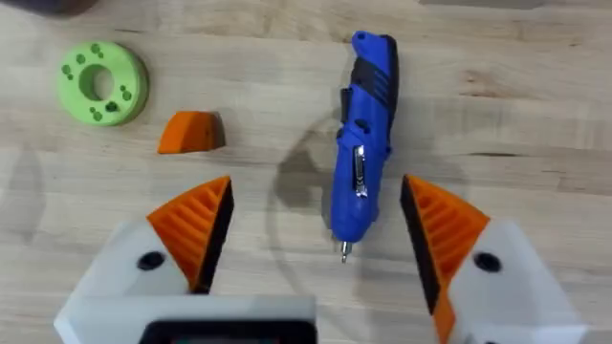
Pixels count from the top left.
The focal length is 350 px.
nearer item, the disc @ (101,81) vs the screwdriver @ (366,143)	The screwdriver.
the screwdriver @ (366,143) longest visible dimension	19.7 cm.
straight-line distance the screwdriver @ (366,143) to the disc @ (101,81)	29.0 cm.
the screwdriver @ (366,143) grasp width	5.3 cm.
